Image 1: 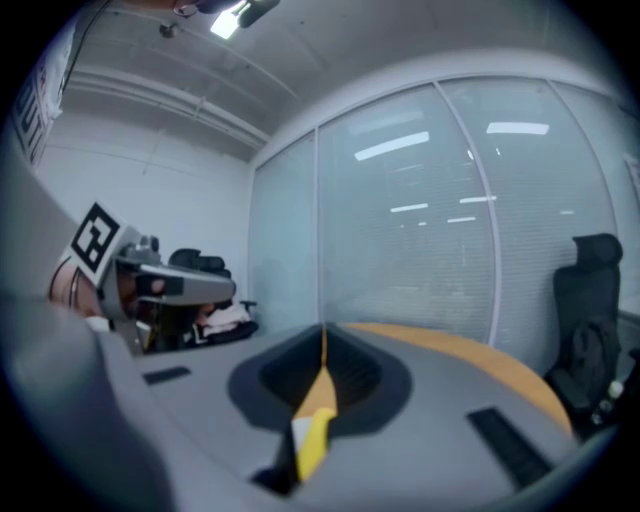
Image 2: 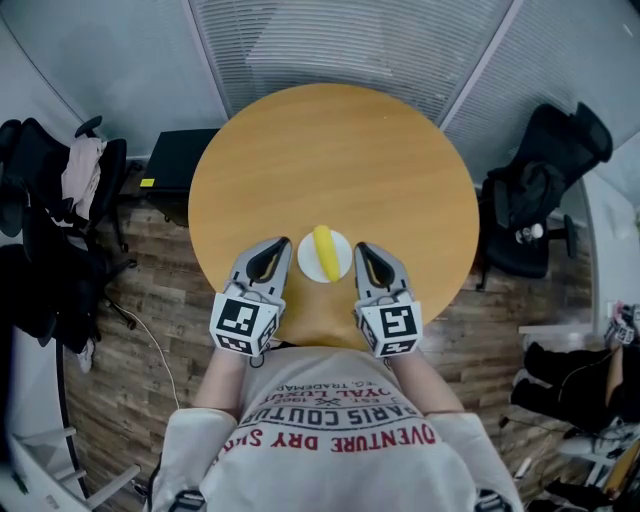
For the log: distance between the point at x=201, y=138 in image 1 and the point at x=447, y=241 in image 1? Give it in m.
2.894 meters
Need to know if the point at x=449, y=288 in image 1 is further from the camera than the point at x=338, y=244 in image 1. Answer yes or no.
no
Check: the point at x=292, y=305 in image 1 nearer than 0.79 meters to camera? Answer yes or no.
no
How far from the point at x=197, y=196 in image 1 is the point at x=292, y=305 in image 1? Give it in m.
1.732 meters
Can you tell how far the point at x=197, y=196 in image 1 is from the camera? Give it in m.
1.473 meters
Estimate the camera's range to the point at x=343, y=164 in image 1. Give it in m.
1.020 meters
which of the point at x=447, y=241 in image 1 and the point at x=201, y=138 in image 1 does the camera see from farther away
the point at x=201, y=138 in image 1
